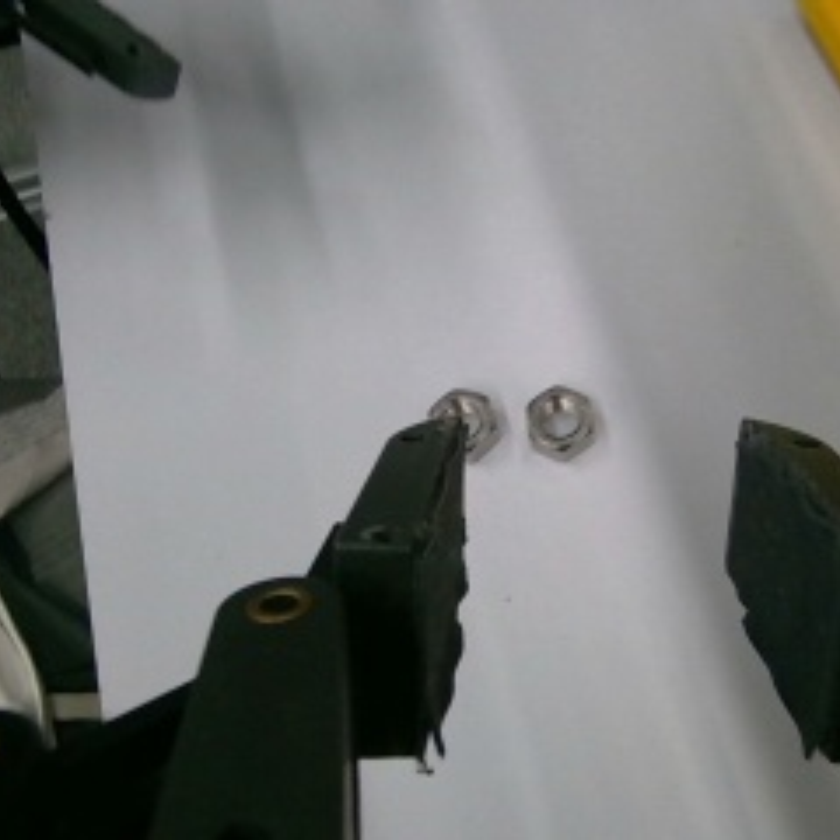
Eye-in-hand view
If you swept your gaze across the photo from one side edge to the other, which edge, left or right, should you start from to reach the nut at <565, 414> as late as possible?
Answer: Left.
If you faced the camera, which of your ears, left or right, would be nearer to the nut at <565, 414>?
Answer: Left.
